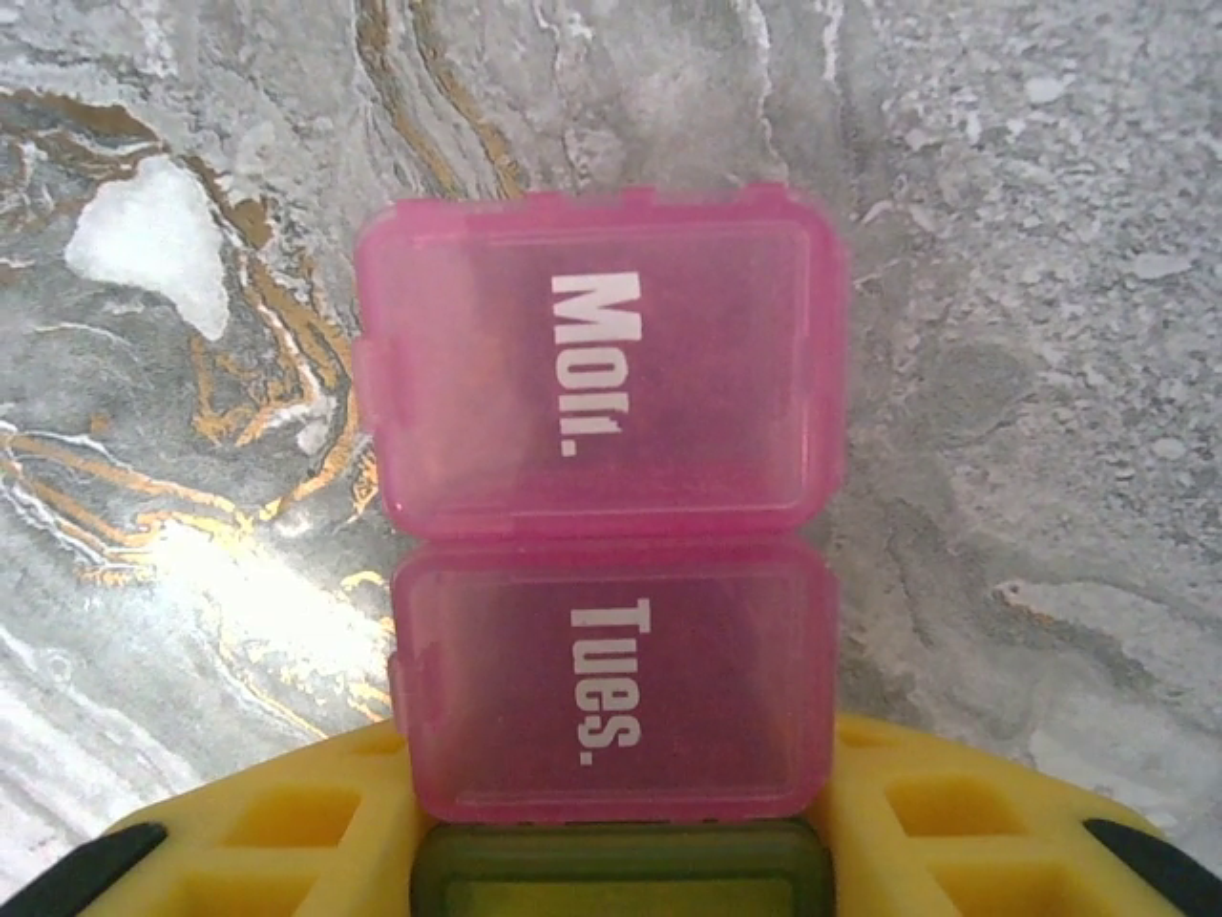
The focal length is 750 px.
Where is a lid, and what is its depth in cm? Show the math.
Pixel: (613, 367)
Endpoints: (356, 368), (843, 356)
Size in the image = √((843 - 356)² + (368 - 356)²) = 487 px
Real size ≈ 4.0 cm
Distance from the camera = focal length · real size / size in the image = 750 · 4.0 / 487 = 6.2 cm
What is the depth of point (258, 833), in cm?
6.5
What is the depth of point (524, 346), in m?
0.060
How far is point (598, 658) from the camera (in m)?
0.066
